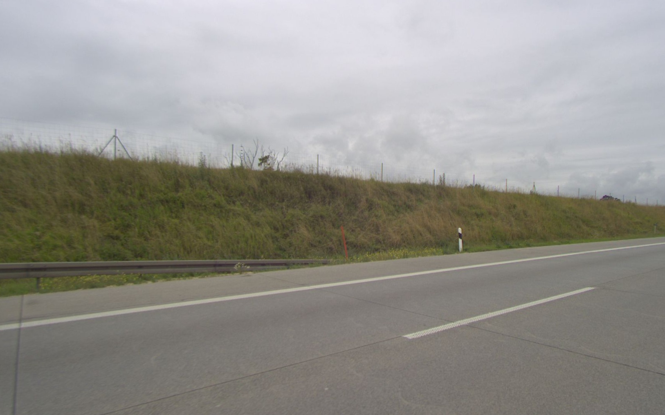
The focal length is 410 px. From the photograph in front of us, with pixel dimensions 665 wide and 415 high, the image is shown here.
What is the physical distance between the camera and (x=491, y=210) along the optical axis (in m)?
28.9

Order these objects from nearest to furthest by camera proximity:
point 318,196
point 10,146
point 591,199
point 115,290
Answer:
point 115,290
point 10,146
point 318,196
point 591,199

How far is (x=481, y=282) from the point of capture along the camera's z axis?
30.2ft

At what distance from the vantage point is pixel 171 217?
49.3 feet

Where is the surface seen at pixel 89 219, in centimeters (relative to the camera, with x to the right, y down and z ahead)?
(-786, 40, 1355)

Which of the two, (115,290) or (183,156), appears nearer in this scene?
(115,290)

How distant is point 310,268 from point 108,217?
7556 mm

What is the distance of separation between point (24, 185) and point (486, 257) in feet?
52.4

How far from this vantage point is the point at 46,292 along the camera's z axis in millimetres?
8510

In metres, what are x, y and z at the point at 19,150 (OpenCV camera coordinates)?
(-11.10, -1.93, 15.00)

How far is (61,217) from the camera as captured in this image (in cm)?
1253

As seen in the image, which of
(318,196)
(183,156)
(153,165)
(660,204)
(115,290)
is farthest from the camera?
(660,204)

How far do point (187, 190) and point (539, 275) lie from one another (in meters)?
13.0

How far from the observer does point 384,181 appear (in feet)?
85.2

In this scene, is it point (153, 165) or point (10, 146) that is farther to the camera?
point (153, 165)

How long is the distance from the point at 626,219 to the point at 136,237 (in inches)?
1910

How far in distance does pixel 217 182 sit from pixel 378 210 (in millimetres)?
8260

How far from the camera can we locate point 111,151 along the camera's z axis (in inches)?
677

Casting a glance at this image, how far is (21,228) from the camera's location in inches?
482

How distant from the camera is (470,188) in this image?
3142 centimetres

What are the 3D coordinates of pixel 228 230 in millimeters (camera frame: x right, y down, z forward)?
(-3963, 836, 15680)

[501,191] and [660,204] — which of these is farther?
[660,204]

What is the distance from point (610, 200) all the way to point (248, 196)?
47.8 m
